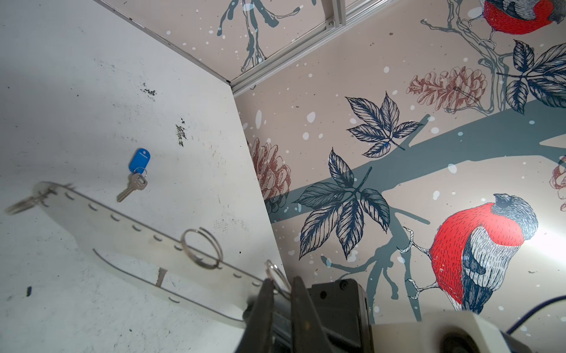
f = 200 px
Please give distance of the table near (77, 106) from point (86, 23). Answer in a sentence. Measured in 3D, the distance from the table near (77, 106) to point (86, 23) is 153 mm.
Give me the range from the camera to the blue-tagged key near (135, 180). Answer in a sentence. Seen from the camera, the blue-tagged key near (135, 180) lies at a depth of 313 mm.
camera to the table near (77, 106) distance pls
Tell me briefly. The depth at the table near (77, 106) is 276 mm.
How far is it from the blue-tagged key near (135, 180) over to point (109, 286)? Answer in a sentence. The distance separating the blue-tagged key near (135, 180) and point (109, 286) is roughly 138 mm.
